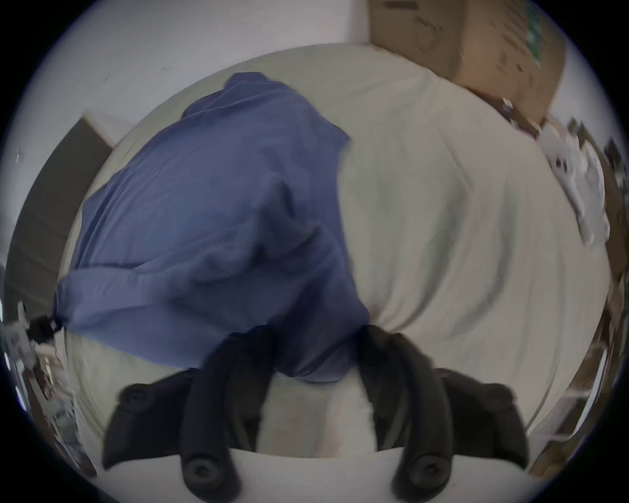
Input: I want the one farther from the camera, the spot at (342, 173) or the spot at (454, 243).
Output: spot at (342, 173)
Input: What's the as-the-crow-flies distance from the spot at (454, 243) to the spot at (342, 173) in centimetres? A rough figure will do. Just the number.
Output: 9
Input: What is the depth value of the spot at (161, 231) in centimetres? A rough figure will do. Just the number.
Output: 15
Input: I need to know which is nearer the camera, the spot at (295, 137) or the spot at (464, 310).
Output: spot at (464, 310)
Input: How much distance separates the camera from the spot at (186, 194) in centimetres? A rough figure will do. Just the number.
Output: 15
